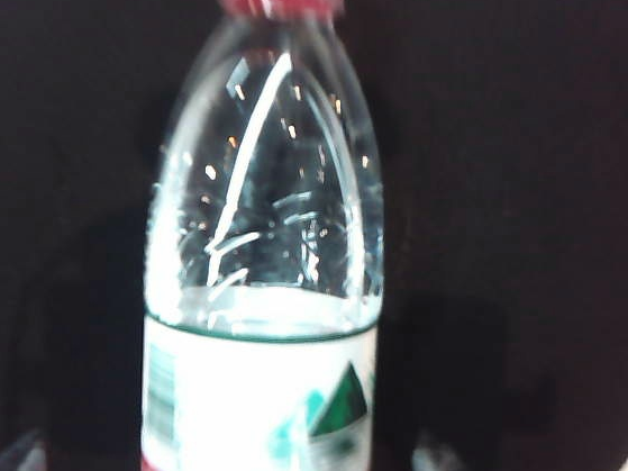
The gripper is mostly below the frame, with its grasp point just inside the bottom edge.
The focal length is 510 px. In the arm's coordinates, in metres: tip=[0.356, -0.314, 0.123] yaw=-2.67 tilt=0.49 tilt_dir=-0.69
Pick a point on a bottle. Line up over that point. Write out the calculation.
Bottle: at (264, 278)
Spot straight below the gripper: (252, 413)
Gap right in the image ~ 0.000 m
Gap up in the image ~ 0.029 m
Image right, in the arm's axes = (cos(yaw), sin(yaw)) = (cos(-2.67), sin(-2.67)) = (-0.891, -0.454)
Image up, in the arm's axes = (-sin(yaw), cos(yaw)) = (0.454, -0.891)
Move = gap right * image right + gap up * image up = 0.000 * (-0.891, -0.454) + 0.029 * (0.454, -0.891) = (0.013, -0.026) m
Goal = tip + move = (0.356, -0.314) + (0.013, -0.026) = (0.369, -0.340) m
Distance to move = sqrt(0.013**2 + (-0.026)**2) = 0.029 m
Already lined up (within 0.02 m)? 0.029 >= 0.02, so no
